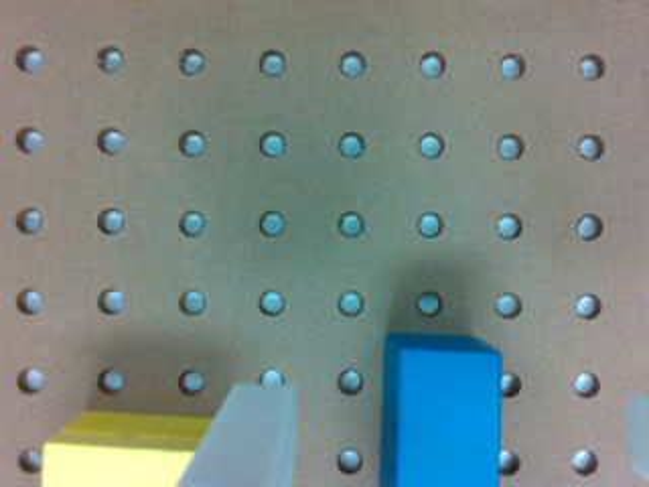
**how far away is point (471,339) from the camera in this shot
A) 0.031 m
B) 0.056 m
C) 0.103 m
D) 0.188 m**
D)

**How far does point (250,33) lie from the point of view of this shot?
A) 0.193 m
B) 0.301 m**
A)

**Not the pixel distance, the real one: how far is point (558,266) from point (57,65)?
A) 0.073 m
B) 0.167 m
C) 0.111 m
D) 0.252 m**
B)

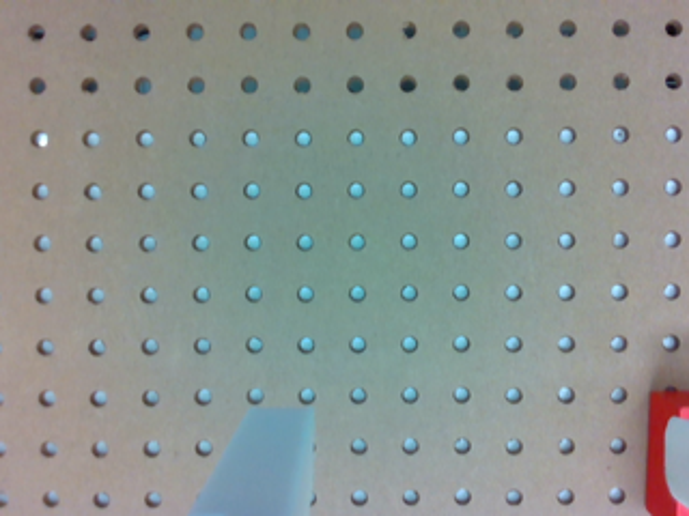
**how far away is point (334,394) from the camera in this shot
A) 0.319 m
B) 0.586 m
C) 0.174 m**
A)

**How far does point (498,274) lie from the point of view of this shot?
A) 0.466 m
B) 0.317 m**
B)

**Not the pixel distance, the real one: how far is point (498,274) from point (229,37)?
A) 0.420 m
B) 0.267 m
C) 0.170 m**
C)

